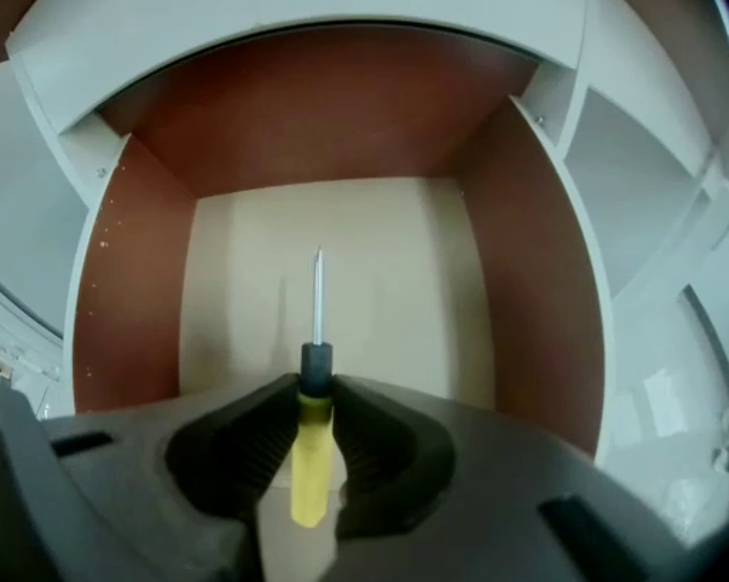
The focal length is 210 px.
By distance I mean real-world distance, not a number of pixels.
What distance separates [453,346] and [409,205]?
12.7cm

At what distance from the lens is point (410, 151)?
6.50 inches

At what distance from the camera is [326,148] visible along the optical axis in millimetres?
151

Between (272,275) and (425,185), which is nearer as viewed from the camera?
(272,275)

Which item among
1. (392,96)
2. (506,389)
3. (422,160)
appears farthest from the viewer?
(422,160)

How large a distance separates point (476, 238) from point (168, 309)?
0.915 feet

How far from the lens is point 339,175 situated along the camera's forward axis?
185 millimetres

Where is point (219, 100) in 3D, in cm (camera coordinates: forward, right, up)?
(8.4, -8.5, 11.9)

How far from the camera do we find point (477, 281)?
0.597 ft

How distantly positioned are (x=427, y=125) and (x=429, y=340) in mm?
166

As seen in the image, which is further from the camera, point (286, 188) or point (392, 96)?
point (286, 188)

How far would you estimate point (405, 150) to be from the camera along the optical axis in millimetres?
163

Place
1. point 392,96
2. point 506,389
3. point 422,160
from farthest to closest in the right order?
point 422,160 > point 506,389 > point 392,96

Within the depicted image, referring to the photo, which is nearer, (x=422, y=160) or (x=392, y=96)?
(x=392, y=96)

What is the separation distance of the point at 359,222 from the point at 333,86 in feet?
0.353

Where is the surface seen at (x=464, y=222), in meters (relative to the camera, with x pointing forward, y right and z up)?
(0.191, 0.094, 0.061)

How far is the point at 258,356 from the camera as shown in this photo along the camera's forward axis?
157 mm

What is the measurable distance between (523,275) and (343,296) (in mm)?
129

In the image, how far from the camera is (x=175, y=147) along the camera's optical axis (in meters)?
0.105

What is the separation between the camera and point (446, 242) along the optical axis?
186 mm

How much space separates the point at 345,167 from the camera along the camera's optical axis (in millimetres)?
175

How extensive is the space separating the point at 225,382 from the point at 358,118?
0.231 meters

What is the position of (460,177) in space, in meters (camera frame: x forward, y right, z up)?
(0.190, 0.097, 0.107)
